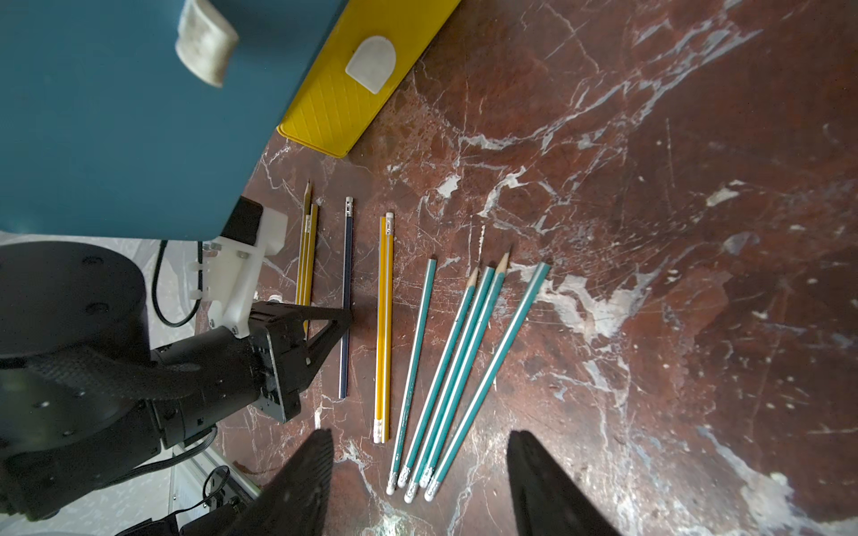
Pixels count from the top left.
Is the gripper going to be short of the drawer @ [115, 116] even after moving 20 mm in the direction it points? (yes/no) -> yes
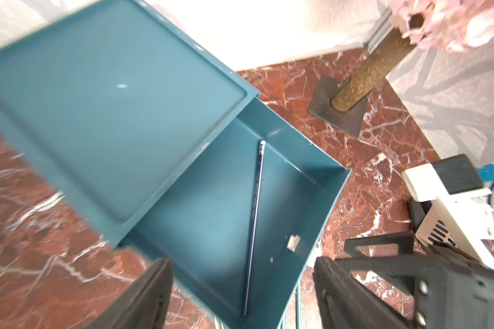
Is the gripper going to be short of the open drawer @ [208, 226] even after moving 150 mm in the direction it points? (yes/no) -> no
